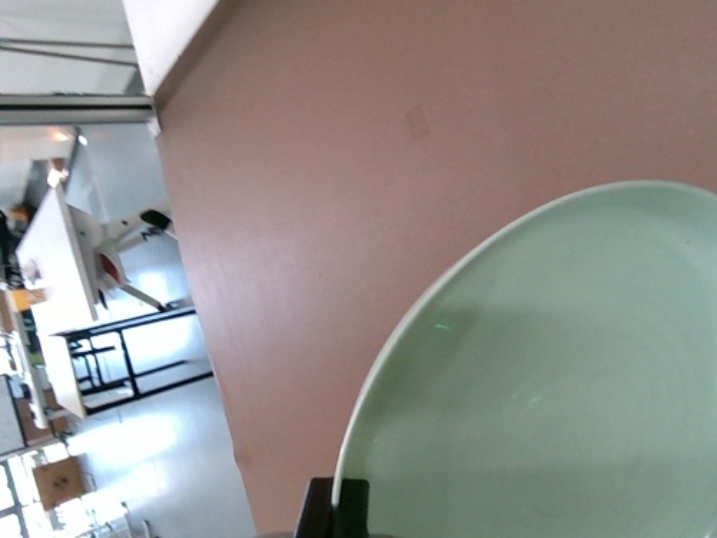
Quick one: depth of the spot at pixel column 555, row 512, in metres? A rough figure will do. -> Approximately 0.19 m.
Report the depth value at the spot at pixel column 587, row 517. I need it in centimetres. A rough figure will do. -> Roughly 19 cm from the viewpoint.
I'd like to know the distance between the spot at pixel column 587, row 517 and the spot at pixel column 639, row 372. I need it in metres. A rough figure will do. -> Around 0.06 m, point to point.
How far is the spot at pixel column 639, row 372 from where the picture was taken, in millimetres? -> 182 mm, roughly.
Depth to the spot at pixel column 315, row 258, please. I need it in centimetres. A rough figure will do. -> 70 cm from the camera.
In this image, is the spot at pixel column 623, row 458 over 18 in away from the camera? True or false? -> false
